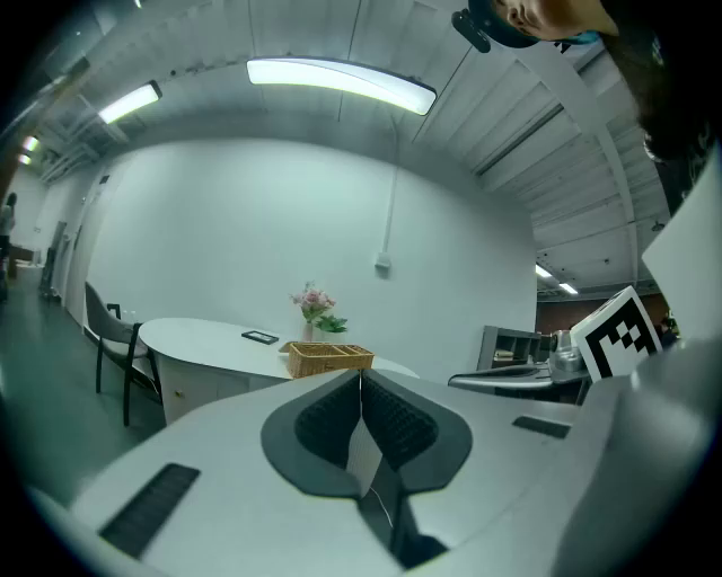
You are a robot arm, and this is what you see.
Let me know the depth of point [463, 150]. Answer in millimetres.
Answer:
1507 millimetres
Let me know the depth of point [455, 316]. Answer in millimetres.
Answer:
1351 millimetres
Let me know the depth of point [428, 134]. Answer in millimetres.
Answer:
1431 millimetres
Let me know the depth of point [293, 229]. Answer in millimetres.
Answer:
1093 millimetres
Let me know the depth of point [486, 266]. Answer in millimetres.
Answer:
1517 millimetres
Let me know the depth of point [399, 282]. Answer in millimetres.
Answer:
1247 millimetres
